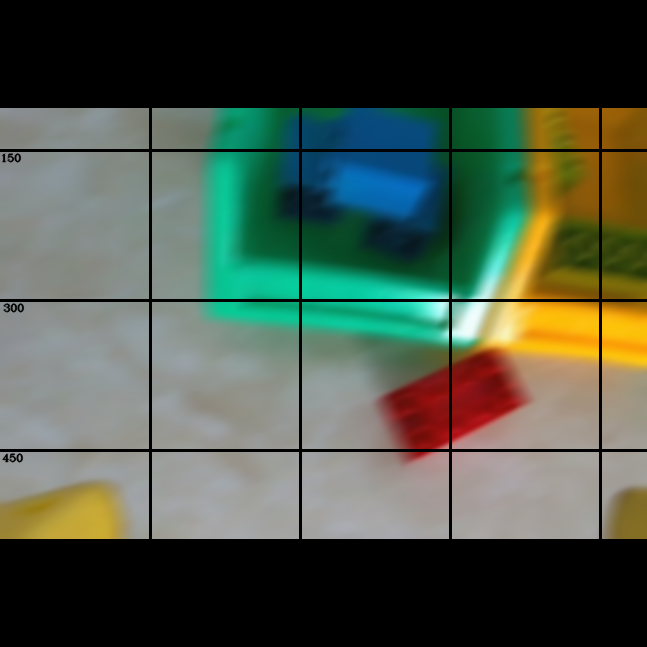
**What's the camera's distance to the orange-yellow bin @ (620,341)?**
232 millimeters

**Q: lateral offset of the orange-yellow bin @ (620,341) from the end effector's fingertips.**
121 millimeters right

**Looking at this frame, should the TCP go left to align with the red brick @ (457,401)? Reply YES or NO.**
NO

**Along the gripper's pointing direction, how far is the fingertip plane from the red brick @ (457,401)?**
120 millimeters

